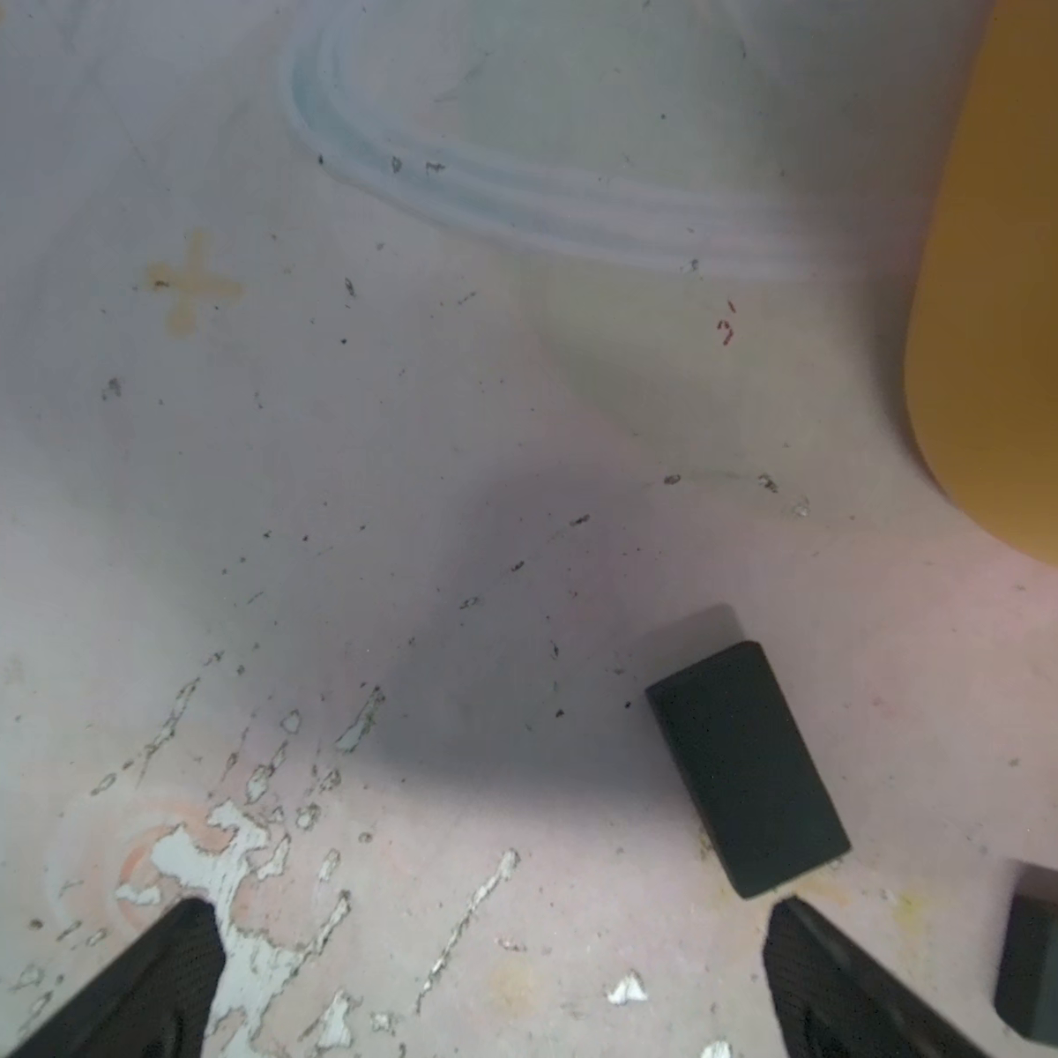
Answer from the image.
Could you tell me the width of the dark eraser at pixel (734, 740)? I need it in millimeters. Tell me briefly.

The estimated width of the dark eraser at pixel (734, 740) is 25 mm.

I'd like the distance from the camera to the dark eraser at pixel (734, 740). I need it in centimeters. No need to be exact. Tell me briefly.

From the viewpoint of this photo, the dark eraser at pixel (734, 740) is 12 cm away.

